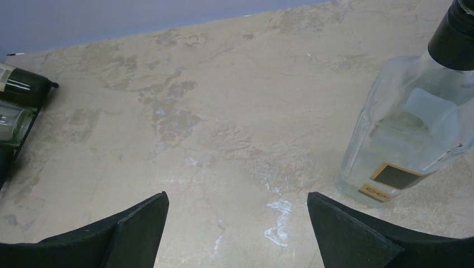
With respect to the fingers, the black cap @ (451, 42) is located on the right.
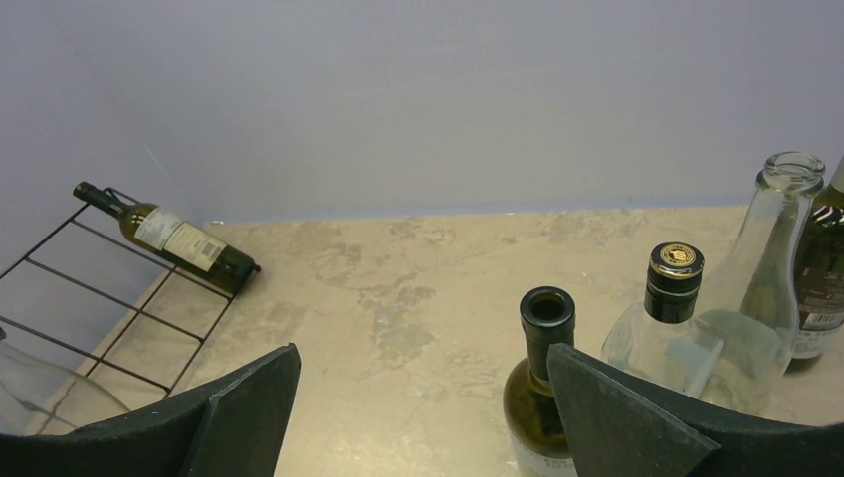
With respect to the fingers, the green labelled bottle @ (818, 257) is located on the right.
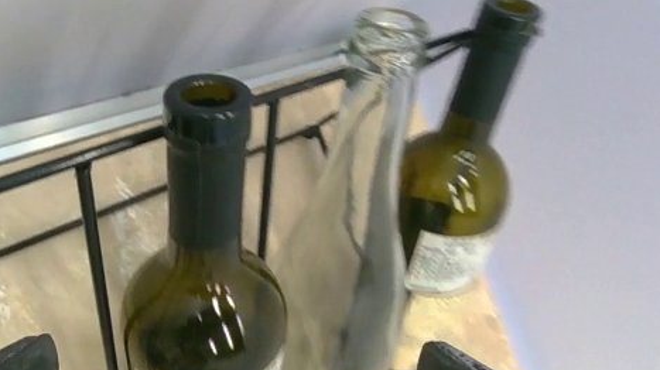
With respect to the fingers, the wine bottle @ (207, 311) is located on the left.
